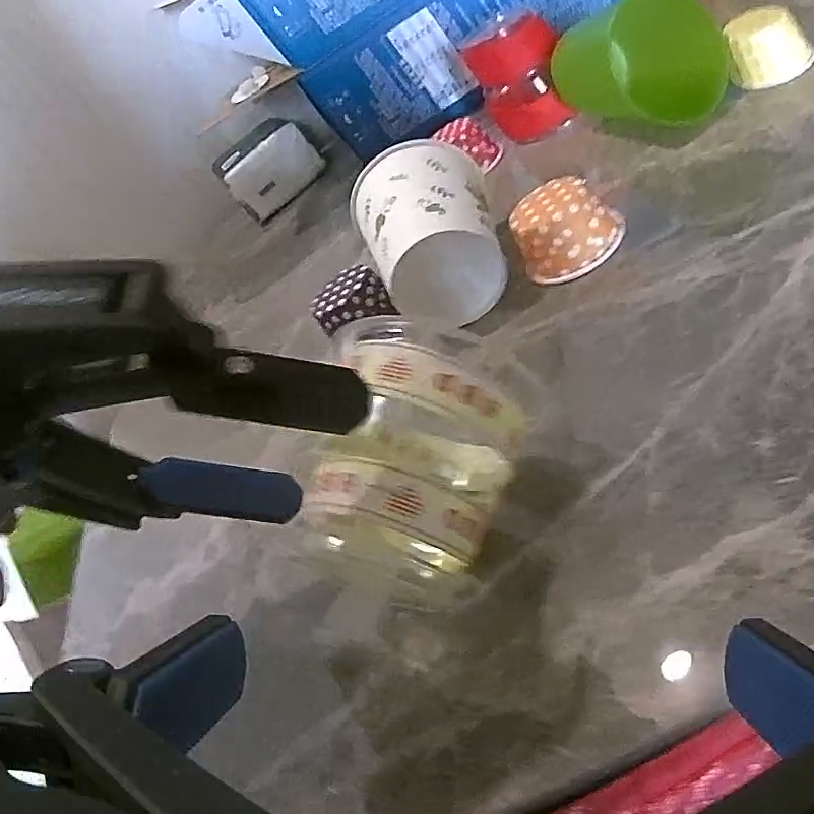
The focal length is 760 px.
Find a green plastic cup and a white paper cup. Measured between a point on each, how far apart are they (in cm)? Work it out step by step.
Green plastic cup: pixel (649, 58), depth ≈ 32.9 cm
White paper cup: pixel (419, 205), depth ≈ 32.3 cm
Gap across the image ≈ 13.7 cm
Depth gap = 32.9 - 32.3 = 0.6 cm
Total distance = sqrt(gap across the image^2 + depth gap^2) = sqrt(13.7^2 + 0.6^2) = 13.7 cm
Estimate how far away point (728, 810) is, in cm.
6.2
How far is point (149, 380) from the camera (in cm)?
17.4
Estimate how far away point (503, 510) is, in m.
0.257
